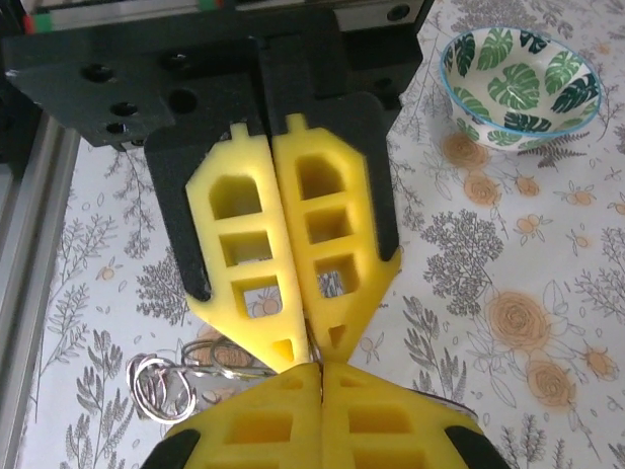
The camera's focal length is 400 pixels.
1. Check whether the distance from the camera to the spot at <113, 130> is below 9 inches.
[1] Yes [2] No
1
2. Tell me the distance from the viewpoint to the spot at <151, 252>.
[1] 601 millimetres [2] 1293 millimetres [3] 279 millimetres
3
